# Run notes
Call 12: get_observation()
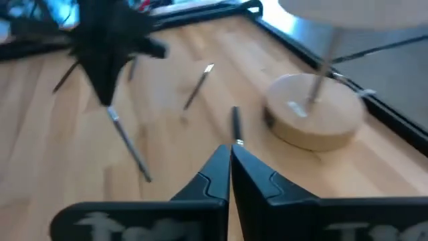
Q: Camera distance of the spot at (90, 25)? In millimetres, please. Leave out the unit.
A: 254
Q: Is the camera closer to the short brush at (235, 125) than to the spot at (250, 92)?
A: Yep.
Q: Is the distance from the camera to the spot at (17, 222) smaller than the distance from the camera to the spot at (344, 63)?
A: Yep.
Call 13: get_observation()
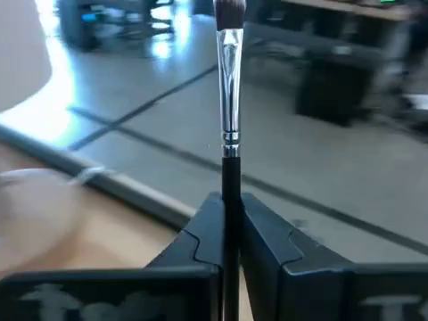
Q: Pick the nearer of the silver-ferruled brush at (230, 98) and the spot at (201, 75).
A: silver-ferruled brush at (230, 98)
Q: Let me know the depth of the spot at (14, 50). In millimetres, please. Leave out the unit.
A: 169
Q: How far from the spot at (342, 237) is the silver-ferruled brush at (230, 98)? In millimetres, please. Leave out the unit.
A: 1602
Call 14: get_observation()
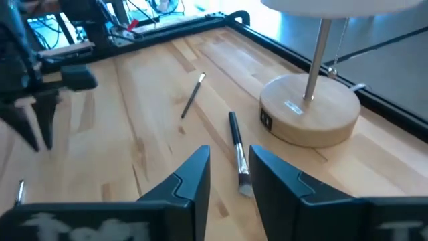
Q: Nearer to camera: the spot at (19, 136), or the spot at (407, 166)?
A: spot at (407, 166)
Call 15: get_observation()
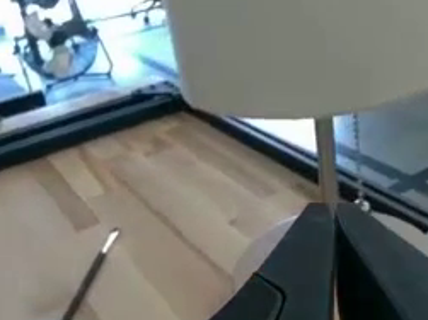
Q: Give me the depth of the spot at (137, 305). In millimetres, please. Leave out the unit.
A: 416
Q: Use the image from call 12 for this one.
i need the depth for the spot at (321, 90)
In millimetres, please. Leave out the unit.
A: 329
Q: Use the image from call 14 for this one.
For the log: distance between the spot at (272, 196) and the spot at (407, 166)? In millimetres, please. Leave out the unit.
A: 279
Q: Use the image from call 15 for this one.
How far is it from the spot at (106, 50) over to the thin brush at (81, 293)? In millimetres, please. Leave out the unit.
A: 3714
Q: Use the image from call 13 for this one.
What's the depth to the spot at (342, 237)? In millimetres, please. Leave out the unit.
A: 1496
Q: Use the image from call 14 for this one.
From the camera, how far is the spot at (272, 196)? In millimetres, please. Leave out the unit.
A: 76
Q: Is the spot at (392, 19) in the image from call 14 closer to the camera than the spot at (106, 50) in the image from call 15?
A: Yep.
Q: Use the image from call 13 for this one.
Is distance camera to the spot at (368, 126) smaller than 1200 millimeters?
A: Nope.
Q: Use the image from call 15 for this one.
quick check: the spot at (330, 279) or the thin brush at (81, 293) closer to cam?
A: spot at (330, 279)
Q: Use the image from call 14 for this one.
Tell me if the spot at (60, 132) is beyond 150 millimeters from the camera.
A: Yep.
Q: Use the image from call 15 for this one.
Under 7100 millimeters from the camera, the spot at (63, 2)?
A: Yep.
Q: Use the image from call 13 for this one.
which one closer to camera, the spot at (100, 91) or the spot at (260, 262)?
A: spot at (260, 262)
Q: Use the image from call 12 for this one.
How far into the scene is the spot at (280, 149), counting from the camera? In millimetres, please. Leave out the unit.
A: 296
